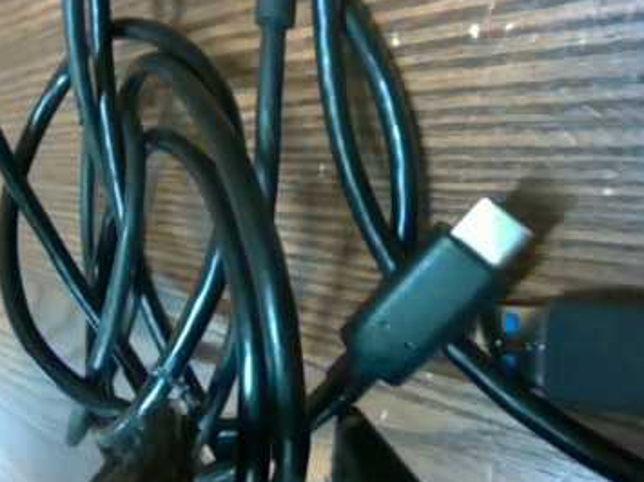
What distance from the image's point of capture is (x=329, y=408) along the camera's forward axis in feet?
0.332

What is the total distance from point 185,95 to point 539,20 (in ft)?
0.186

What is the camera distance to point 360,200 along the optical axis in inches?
3.95

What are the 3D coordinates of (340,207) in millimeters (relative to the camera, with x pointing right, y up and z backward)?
(3, 7, -115)

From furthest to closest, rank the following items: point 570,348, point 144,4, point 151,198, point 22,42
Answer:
point 22,42
point 151,198
point 144,4
point 570,348

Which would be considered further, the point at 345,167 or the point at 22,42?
the point at 22,42

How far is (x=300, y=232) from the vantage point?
124 millimetres

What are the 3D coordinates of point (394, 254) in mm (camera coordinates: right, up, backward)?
(12, -2, -99)

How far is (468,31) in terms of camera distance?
9.0 centimetres

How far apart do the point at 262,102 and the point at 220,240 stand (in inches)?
1.03

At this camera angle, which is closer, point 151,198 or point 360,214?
point 360,214

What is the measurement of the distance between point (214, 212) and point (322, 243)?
0.110 feet

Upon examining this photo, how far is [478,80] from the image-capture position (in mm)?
91

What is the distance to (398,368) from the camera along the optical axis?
9.1 cm

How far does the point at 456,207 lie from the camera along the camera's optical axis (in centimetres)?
9.9

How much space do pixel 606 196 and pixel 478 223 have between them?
1.8cm

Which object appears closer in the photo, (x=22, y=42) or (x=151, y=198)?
(x=151, y=198)

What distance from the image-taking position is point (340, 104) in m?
0.099

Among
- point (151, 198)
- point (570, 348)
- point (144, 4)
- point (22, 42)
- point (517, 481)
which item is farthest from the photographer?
point (22, 42)

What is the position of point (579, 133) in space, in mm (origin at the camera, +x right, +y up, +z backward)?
(35, 15, -84)

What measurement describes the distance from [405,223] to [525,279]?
0.067 feet

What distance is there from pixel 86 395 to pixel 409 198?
0.276ft

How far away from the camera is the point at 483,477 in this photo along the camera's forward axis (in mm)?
111
